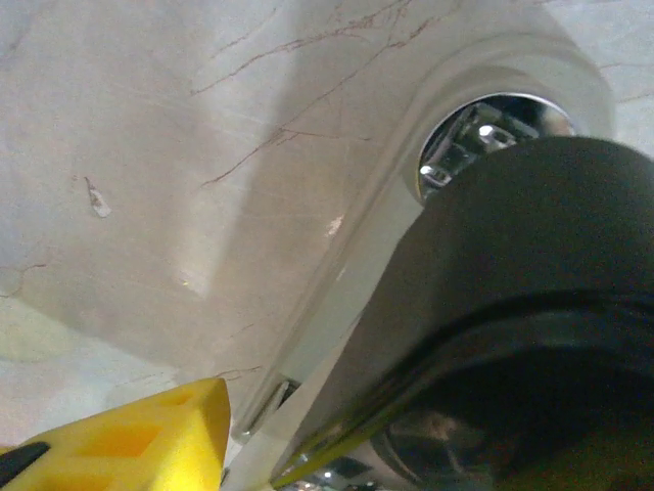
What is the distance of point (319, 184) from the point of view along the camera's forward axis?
3.58 inches

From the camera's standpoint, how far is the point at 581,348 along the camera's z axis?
3.6 cm

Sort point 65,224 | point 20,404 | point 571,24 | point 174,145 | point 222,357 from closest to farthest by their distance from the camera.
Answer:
point 571,24 < point 174,145 < point 65,224 < point 222,357 < point 20,404

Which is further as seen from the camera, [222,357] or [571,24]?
[222,357]

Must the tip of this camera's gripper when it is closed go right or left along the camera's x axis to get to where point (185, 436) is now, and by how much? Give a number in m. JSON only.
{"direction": "left", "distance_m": 0.024}

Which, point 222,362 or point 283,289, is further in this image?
point 222,362

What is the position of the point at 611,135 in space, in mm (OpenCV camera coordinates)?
(54, -21, 74)

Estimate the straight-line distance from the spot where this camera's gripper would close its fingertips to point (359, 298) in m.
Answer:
0.027

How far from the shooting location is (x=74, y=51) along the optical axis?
0.275 ft

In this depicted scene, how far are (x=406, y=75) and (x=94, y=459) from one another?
0.082 m

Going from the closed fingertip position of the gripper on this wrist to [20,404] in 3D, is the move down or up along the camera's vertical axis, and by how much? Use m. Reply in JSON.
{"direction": "down", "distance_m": 0.038}

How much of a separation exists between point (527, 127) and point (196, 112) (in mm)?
66

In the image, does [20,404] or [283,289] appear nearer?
[283,289]

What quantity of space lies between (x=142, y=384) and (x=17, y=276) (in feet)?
0.189

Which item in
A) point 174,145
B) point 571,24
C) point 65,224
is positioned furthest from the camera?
point 65,224

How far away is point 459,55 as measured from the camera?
0.071 m

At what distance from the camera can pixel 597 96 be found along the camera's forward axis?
7.1 cm

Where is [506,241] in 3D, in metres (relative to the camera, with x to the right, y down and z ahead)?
(0.020, -0.001, 0.043)

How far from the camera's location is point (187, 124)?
89mm

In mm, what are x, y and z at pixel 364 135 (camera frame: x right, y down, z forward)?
(9, -23, 82)

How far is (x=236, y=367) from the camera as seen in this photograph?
13.6 centimetres

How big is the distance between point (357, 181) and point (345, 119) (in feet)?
0.046

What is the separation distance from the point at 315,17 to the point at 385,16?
0.041ft

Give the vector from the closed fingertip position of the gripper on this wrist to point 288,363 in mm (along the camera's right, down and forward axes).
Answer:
(-12, 3, 37)

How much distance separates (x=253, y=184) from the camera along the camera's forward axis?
9.4cm

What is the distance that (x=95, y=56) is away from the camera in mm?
84

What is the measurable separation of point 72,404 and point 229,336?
0.102 metres
